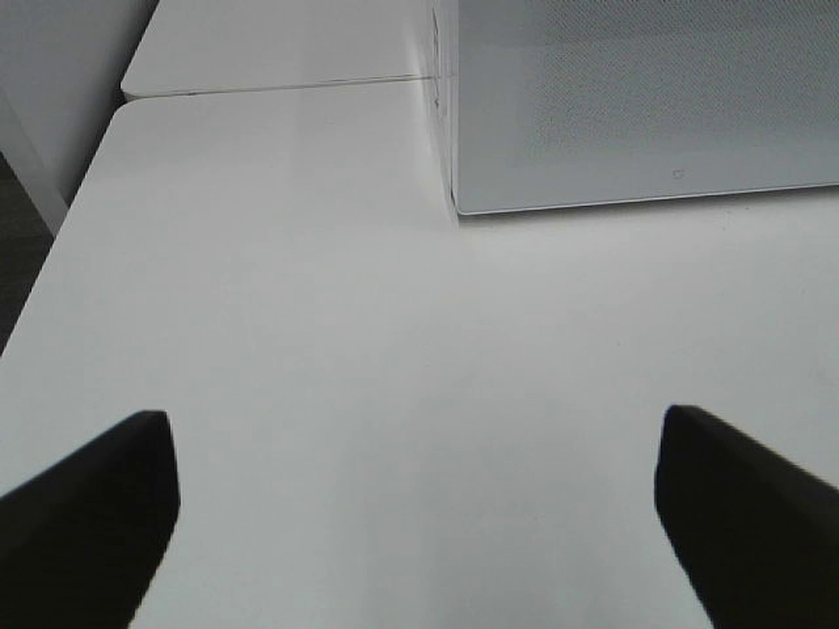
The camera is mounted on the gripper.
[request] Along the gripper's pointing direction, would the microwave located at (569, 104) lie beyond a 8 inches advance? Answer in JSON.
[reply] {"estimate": true}
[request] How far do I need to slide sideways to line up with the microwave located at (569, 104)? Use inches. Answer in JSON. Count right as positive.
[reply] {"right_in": 4.2}
